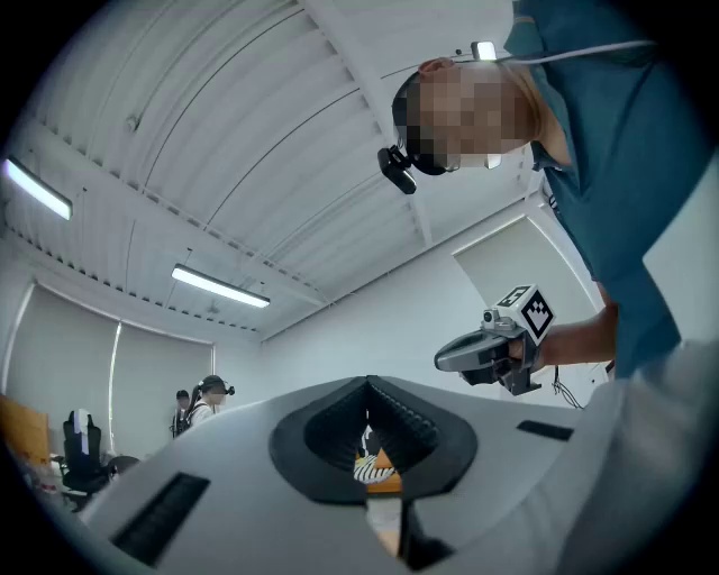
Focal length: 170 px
Query: I want to know how far pixel (436, 251) is from the camera.
Result: 2.34m
Query: Pixel (489, 237) vs pixel (300, 147): is the first one nearer the camera? (Y/N)
Result: N
Query: depth from camera for pixel (366, 359)
Result: 2.27m
